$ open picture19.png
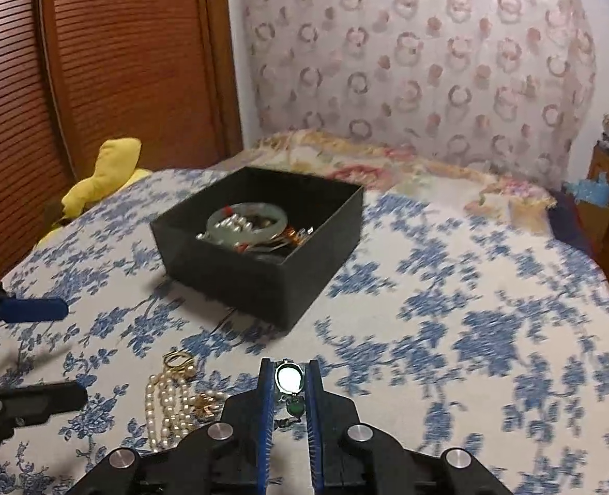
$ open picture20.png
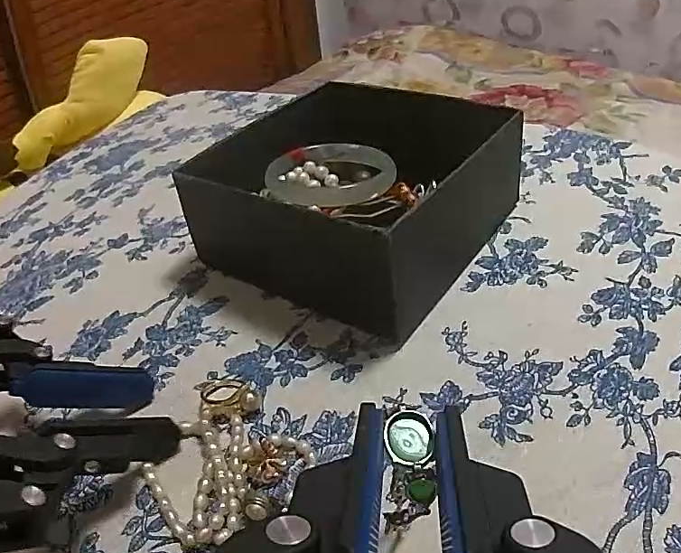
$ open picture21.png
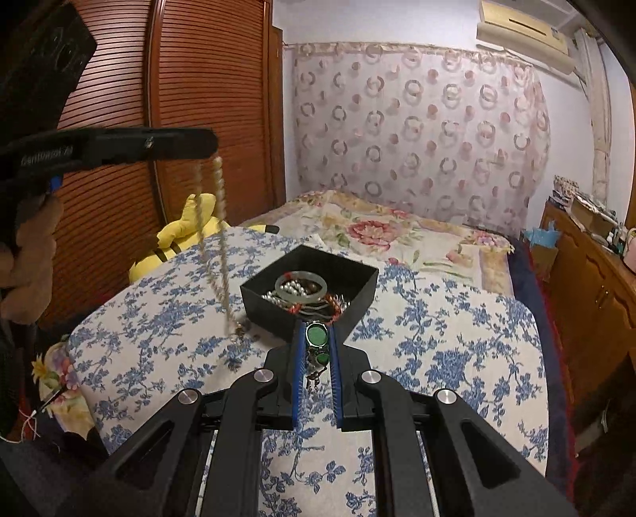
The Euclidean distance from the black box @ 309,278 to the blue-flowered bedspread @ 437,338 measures 0.20 m.
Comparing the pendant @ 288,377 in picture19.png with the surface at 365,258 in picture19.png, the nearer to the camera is the pendant @ 288,377 in picture19.png.
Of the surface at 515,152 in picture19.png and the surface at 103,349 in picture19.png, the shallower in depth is the surface at 103,349 in picture19.png.
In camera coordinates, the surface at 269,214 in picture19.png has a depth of 0.31 m.
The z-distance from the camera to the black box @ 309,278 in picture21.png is 0.36 m.
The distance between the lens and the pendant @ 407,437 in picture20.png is 0.11 m.
